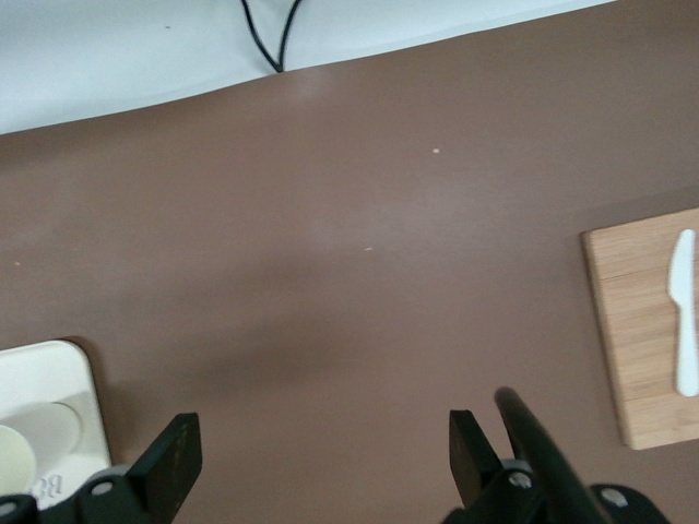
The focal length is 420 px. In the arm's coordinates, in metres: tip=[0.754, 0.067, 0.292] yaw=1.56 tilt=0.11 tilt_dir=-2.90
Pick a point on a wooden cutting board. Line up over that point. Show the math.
Wooden cutting board: at (639, 328)
Going straight down, the gripper lands at: (347, 316)
Offset right in the image ≈ 0.308 m
Offset up in the image ≈ -0.016 m
Image right, in the arm's axes = (cos(yaw), sin(yaw)) = (cos(1.56), sin(1.56)) = (0.011, 1.000)
Image up, in the arm's axes = (-sin(yaw), cos(yaw)) = (-1.000, 0.011)
Move = offset right × image right + offset up × image up = 0.308 × (0.011, 1.000) + (-0.016) × (-1.000, 0.011) = (0.019, 0.308) m
New position = tip + move = (0.754, 0.067) + (0.019, 0.308) = (0.773, 0.375) m
Distance to move = √(0.019² + 0.308²) = 0.309 m
Lined up to begin with (within 0.02 m)? 0.309 ≥ 0.02, so no
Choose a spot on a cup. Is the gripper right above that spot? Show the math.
Cup: at (49, 428)
Going straight down, the gripper lands at: (347, 316)
Offset right in the image ≈ -0.320 m
Offset up in the image ≈ -0.114 m
Image right, in the arm's axes = (cos(yaw), sin(yaw)) = (cos(1.56), sin(1.56)) = (0.011, 1.000)
Image up, in the arm's axes = (-sin(yaw), cos(yaw)) = (-1.000, 0.011)
Move = offset right × image right + offset up × image up = -0.320 × (0.011, 1.000) + (-0.114) × (-1.000, 0.011) = (0.110, -0.321) m
New position = tip + move = (0.754, 0.067) + (0.110, -0.321) = (0.864, -0.254) m
Distance to move = √(0.110² + (-0.321)²) = 0.339 m
Lined up (within 0.02 m)? 0.339 ≥ 0.02, so no
